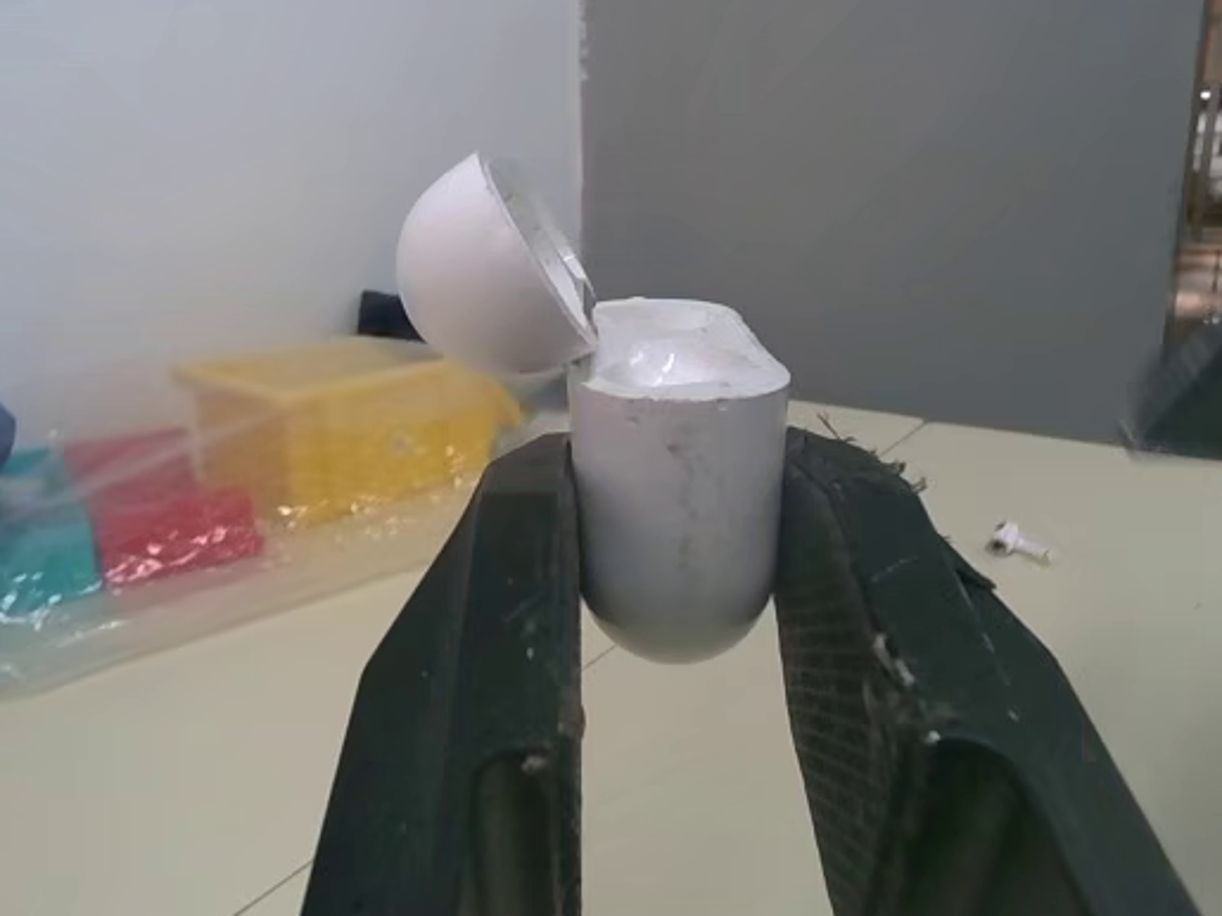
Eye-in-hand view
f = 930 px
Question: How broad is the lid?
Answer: I'd put it at 0.6 inches.

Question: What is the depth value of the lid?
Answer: Maybe 3.3 inches.

